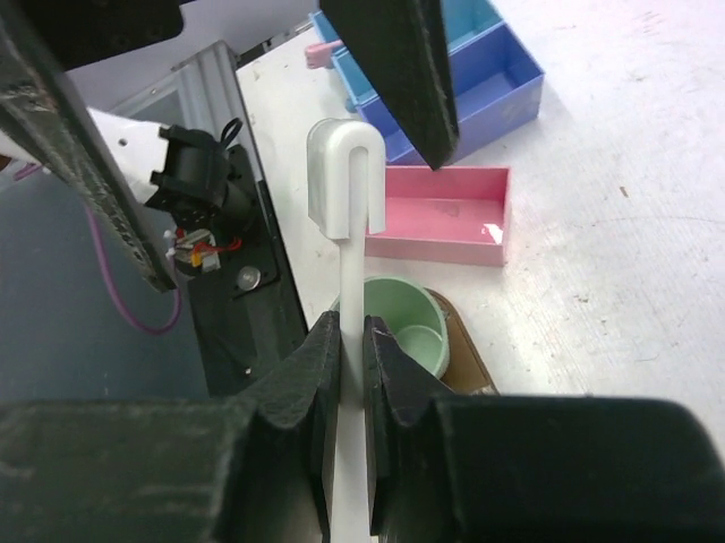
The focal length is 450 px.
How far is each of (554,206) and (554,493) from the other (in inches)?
17.92

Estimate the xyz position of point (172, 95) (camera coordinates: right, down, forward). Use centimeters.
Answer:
(-27.7, -25.9, 65.6)

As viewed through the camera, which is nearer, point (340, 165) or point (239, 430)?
point (239, 430)

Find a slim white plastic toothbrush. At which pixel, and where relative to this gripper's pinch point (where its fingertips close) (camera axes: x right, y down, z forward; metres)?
[352, 284], offset (0.001, -0.015, -0.031)

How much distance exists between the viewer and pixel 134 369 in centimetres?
55.0

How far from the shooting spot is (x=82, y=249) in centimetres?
63.5

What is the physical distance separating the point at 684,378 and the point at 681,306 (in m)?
0.062

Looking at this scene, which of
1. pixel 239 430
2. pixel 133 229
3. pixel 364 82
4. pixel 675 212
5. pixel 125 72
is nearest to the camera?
pixel 239 430

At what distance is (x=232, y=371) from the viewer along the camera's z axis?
0.504 metres

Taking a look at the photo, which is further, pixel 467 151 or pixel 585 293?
pixel 467 151

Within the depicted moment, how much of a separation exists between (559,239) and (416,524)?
16.98 inches

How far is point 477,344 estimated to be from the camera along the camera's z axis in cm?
42.9

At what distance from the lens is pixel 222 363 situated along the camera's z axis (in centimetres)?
51.1

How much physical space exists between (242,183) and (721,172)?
1.648ft

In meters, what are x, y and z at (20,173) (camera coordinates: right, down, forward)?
(-0.544, -0.155, 0.707)

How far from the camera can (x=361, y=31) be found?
124 millimetres

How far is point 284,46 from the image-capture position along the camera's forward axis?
0.614 m

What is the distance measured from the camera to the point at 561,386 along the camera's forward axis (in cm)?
39.6
